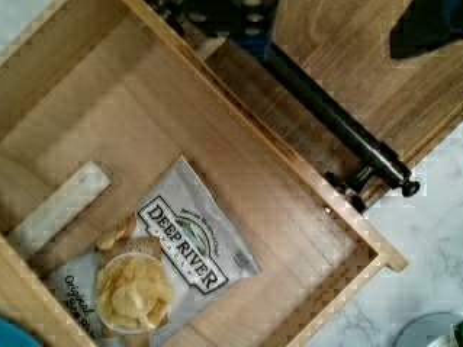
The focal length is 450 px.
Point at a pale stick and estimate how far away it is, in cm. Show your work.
Position in the image: (58, 209)
Endpoints: (49, 197), (71, 220)
Size in pixels = sqrt((71 - 49)**2 + (220 - 197)**2) = 32 px
Actual size ~ 3.0 cm
Distance = focal length * actual size / size in pixels = 450 * 3.0 / 32 = 42.2 cm
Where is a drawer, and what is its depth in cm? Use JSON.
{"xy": [145, 100], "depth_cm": 45.3}
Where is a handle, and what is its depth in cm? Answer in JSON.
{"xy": [333, 122], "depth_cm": 37.8}
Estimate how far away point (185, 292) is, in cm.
38.5
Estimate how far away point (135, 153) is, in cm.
45.0
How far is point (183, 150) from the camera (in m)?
0.446
